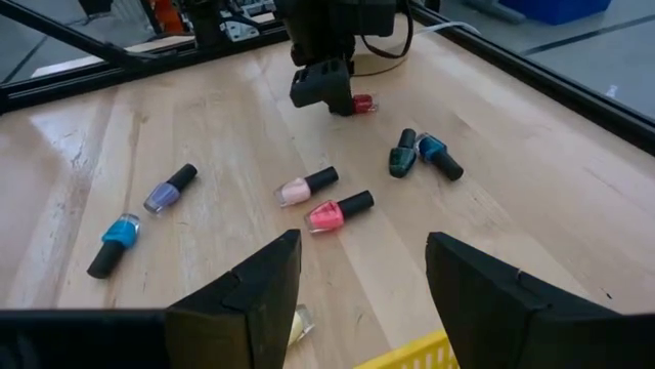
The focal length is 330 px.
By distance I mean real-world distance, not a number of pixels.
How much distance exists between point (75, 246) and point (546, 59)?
262.7 centimetres

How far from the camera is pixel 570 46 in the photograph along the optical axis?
2.24 metres

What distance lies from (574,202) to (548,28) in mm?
2920

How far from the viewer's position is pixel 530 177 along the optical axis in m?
0.30

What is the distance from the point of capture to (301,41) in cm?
33.3

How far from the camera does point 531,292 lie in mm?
63

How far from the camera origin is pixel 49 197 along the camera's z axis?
0.37 metres

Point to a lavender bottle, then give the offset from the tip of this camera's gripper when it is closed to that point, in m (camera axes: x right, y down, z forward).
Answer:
(168, 190), offset (-0.170, -0.014, 0.217)

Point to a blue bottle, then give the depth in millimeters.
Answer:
(113,244), 287 millimeters

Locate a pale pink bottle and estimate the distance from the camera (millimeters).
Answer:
(305, 187), 308 millimeters

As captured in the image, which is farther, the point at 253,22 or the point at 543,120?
the point at 253,22

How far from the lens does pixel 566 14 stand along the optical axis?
2.49 meters

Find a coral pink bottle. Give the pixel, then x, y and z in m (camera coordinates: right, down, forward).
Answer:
(338, 213), at (0.007, 0.024, 0.282)

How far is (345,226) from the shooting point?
28.9 centimetres

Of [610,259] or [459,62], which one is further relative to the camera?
[459,62]

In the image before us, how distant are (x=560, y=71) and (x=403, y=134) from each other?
2258mm

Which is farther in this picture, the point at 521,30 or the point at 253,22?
the point at 521,30

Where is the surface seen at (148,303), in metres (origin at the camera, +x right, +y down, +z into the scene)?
(-0.142, 0.092, 0.257)

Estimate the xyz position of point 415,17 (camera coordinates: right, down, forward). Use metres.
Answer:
(0.159, -0.311, 0.609)

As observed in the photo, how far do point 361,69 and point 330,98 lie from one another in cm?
18.4

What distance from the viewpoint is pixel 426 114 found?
1.287ft
